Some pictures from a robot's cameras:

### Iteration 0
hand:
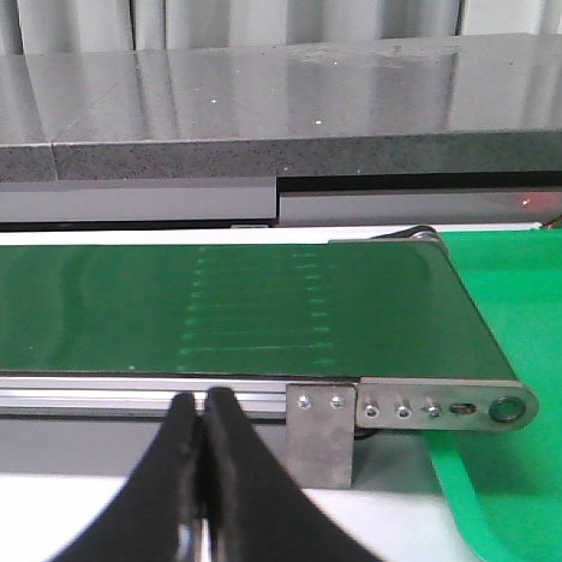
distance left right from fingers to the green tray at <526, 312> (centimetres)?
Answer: right by 24.1 cm

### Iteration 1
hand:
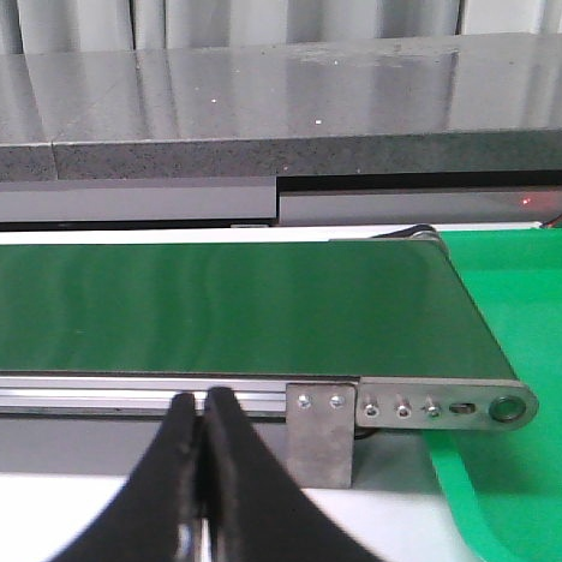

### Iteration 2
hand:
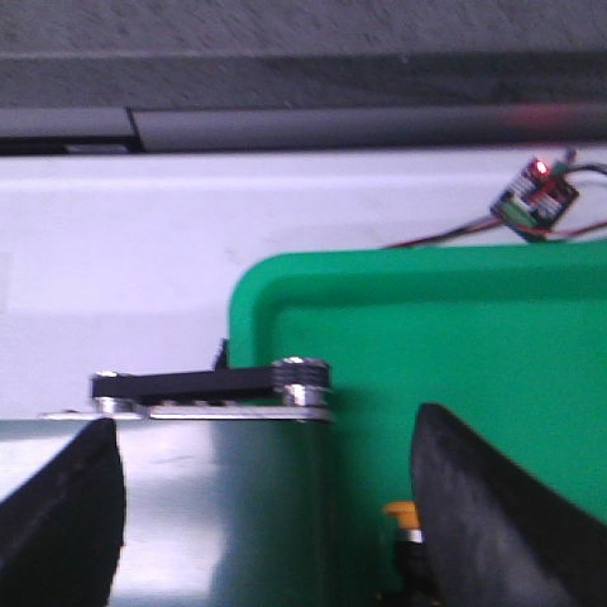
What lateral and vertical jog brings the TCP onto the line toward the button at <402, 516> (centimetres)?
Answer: right by 6.6 cm / down by 13.6 cm
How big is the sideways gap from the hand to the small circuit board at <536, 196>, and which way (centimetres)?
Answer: right by 16.8 cm
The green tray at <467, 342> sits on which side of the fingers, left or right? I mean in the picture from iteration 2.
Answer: right
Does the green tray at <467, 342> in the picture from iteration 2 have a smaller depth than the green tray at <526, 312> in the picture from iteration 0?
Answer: yes
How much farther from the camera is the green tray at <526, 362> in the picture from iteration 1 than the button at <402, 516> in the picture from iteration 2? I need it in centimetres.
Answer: 8.9 cm
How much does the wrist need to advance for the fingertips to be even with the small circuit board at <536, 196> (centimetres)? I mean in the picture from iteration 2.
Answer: 27.8 cm
